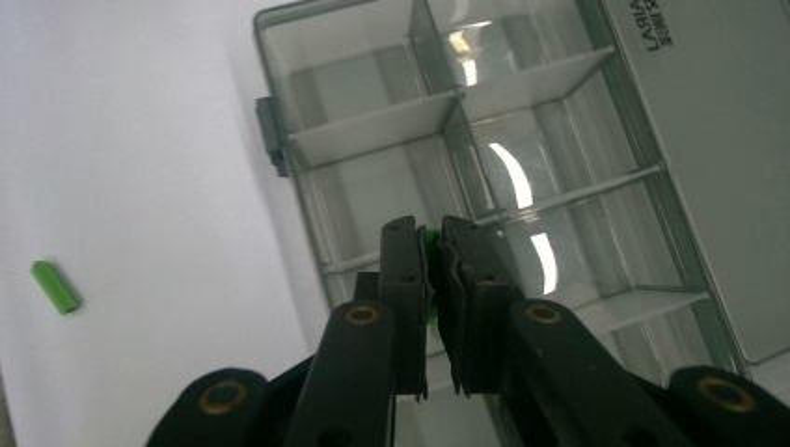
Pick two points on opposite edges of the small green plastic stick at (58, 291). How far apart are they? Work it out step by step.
Physical size ≈ 2.6 cm
Endpoints: (37, 261), (71, 309)
Size in the image = √((71 − 37)² + (309 − 261)²) = 59 px
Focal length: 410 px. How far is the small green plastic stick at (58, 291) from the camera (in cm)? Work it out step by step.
Distance = focal length × physical size ÷ size in the image = 410 × 2.6 ÷ 59 = 18.1 cm
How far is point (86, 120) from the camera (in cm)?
18.2
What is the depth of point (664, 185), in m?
0.15
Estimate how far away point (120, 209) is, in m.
0.18
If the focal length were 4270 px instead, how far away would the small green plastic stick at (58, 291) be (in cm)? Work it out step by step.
Distance = focal length × physical size ÷ size in the image = 4270 × 2.6 ÷ 59 = 188.2 cm
